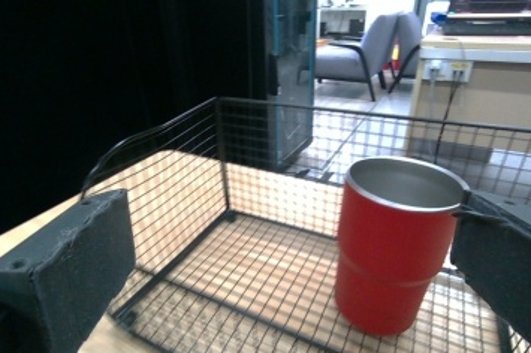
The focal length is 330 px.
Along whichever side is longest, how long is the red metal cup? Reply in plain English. Tip to tip, the red metal cup measures about 14.5 cm.
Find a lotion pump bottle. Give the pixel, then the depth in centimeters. I don't see any lotion pump bottle in this image.
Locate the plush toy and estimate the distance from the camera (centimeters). I can't spot any plush toy.
